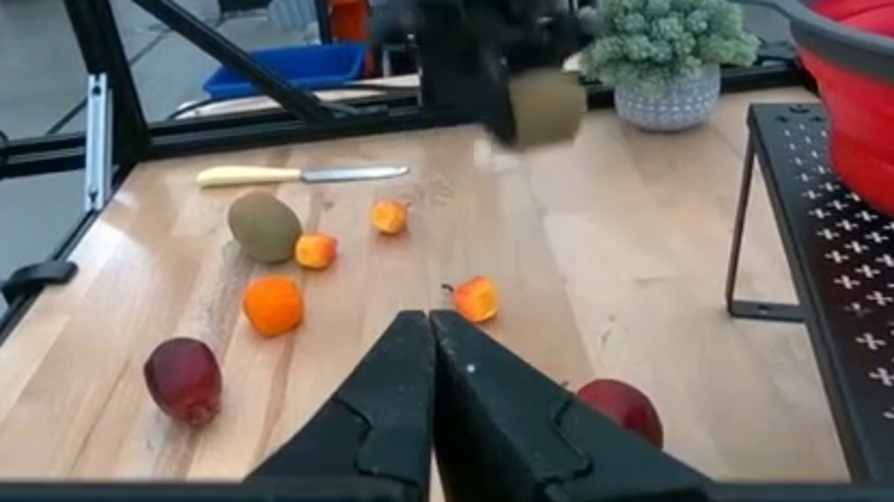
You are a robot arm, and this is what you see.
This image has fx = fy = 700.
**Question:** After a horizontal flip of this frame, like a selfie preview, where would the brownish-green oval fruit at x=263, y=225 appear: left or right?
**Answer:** right

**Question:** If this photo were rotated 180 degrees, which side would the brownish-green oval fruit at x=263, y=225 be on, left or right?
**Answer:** right

